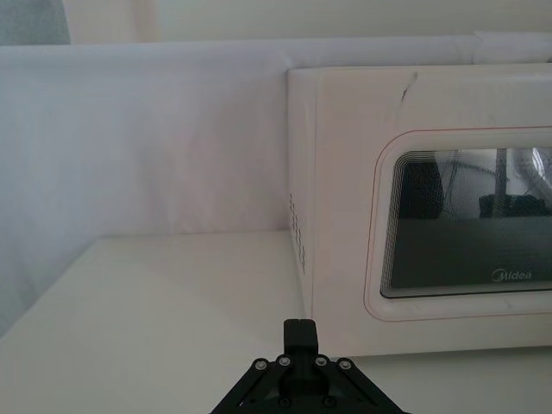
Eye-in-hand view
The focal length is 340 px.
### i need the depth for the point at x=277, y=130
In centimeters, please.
51.2 centimeters.

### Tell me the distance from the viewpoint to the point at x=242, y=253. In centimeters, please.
50.7 centimeters.

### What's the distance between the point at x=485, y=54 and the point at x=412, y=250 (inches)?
15.0 inches.

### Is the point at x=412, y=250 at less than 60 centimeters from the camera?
Yes.

